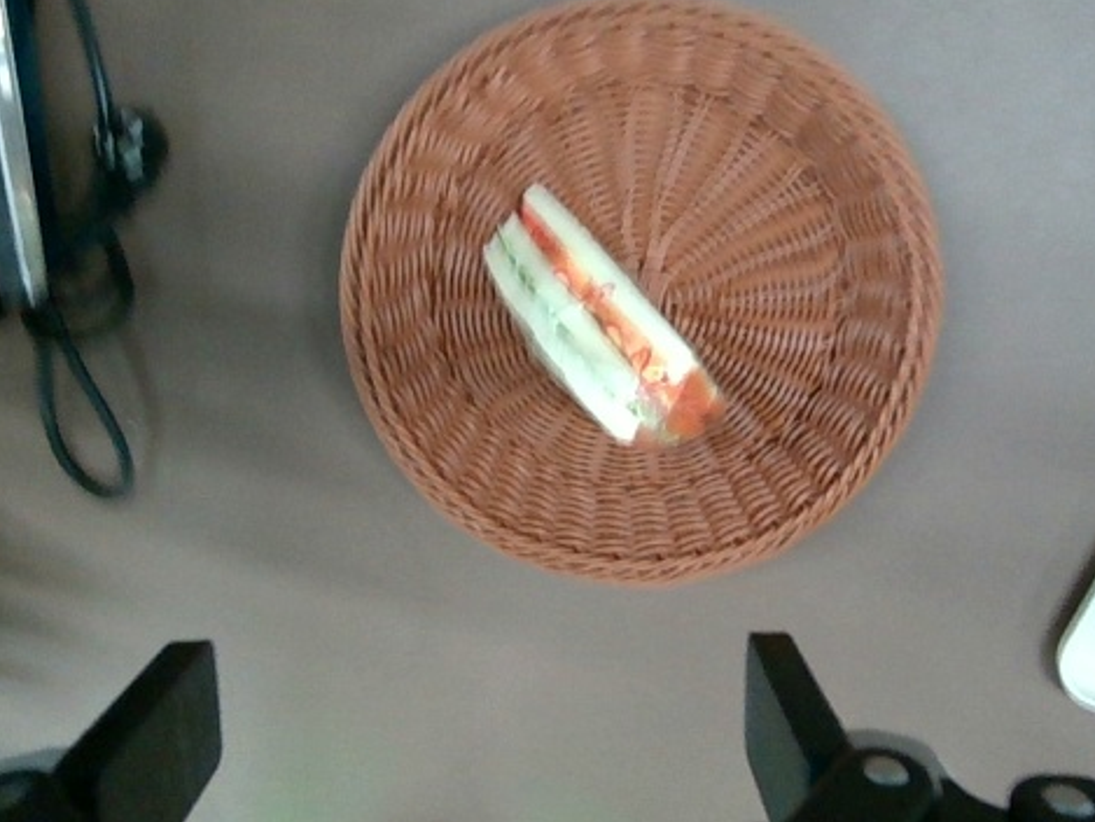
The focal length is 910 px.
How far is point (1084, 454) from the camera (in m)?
0.506
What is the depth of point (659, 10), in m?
0.409
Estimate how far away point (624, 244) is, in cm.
47.5
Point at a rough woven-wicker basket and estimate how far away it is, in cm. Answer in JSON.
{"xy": [720, 155], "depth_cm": 46.2}
